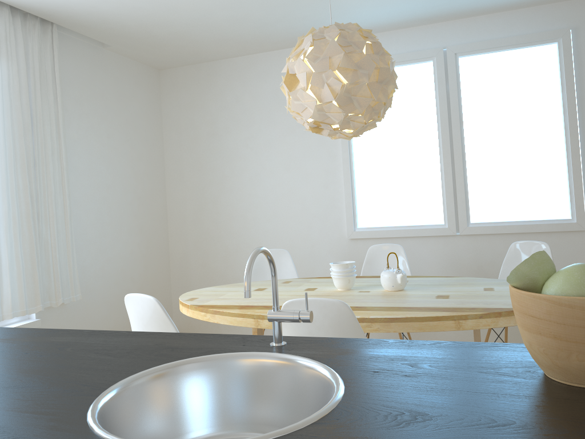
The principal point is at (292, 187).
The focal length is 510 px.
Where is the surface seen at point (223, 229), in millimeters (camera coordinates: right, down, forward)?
(-683, 412, 4975)

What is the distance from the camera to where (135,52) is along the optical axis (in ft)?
15.1

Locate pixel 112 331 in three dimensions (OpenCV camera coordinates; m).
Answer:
(-0.46, 0.37, 1.30)

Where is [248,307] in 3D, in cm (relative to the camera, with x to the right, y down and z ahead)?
(-23, 62, 260)

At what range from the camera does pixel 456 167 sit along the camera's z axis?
420cm

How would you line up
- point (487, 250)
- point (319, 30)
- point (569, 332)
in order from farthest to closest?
point (487, 250), point (319, 30), point (569, 332)

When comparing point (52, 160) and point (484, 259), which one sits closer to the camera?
point (52, 160)

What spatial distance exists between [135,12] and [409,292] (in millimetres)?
2731

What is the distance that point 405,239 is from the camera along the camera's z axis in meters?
4.38

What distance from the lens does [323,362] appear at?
3.08ft

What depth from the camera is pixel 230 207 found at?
495 cm

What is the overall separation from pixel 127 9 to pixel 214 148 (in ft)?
5.59

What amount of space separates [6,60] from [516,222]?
3940 millimetres

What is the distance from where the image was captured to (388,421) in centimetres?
68

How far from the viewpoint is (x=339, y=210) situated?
15.0ft

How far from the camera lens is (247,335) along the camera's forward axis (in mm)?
1167

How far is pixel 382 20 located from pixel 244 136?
1660 millimetres

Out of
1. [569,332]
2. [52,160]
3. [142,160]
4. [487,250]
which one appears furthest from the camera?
[142,160]

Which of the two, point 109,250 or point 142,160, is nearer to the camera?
point 109,250

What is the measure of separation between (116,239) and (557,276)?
4156mm

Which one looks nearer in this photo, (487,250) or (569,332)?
(569,332)

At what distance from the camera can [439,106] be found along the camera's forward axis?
4.25m

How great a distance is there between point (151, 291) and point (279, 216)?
143 centimetres
